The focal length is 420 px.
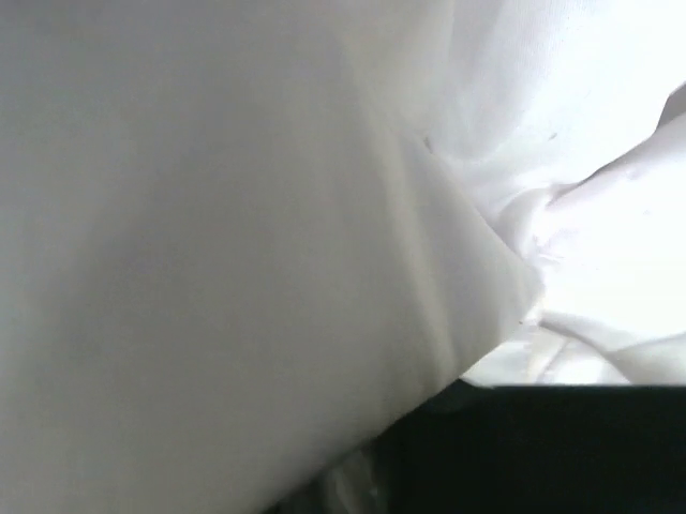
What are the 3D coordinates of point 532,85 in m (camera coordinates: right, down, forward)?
(0.055, -0.051, 0.120)

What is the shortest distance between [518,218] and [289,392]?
0.100 m

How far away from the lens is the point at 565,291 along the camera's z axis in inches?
5.93

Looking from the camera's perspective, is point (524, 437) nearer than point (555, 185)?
Yes

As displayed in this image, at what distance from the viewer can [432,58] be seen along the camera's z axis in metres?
0.121

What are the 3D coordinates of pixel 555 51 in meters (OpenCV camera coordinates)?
(0.059, -0.058, 0.115)

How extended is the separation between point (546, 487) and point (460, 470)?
2.0cm

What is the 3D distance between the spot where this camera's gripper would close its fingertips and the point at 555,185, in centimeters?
8.7

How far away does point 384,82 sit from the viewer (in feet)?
0.395

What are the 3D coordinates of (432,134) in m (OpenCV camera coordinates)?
(0.028, -0.039, 0.129)

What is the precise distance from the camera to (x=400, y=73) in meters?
0.121

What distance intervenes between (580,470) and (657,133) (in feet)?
0.445

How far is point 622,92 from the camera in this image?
4.71 inches

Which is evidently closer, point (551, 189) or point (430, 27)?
point (430, 27)

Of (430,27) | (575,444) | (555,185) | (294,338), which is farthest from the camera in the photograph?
(555,185)

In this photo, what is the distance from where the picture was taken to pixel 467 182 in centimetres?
13.5

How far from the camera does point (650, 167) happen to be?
0.421 ft

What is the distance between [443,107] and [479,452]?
0.348ft

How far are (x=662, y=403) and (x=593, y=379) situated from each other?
5.83 inches

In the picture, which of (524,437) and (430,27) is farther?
(430,27)

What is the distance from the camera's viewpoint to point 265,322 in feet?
0.279

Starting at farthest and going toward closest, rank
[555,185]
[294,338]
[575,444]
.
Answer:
[555,185] > [294,338] > [575,444]

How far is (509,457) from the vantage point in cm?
3.9

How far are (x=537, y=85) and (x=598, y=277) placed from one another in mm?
72

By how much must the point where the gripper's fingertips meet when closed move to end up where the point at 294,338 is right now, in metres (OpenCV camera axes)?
(-0.006, -0.004, -0.064)
